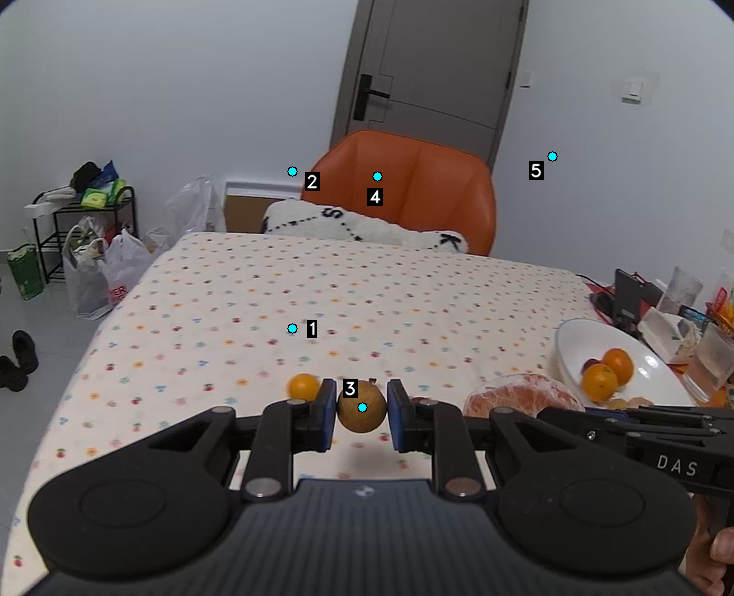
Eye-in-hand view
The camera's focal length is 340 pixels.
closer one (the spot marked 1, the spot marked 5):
The spot marked 1.
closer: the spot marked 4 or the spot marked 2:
The spot marked 4.
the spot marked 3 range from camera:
0.134 m.
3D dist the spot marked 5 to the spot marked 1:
1.447 m.
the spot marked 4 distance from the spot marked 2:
0.908 m.
